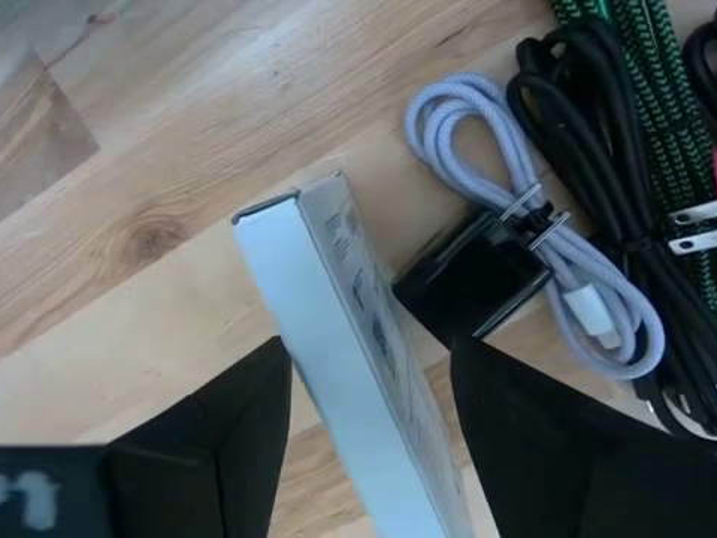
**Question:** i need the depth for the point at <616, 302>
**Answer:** roughly 154mm

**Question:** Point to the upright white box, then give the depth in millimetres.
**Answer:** <344, 359>, 94mm

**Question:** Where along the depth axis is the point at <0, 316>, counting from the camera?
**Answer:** roughly 184mm

